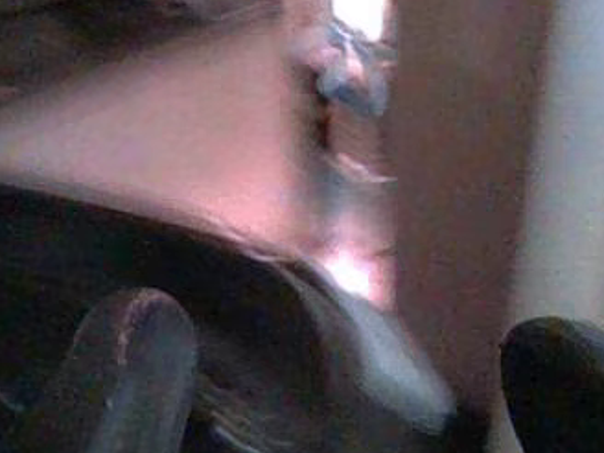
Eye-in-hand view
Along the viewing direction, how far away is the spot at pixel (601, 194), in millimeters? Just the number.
324
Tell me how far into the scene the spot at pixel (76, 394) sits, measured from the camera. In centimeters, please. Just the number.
7.1
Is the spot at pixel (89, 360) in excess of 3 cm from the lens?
yep
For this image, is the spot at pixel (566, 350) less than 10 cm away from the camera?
yep
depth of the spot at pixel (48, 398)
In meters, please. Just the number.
0.073
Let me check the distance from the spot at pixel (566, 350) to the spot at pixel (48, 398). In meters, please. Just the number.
0.058
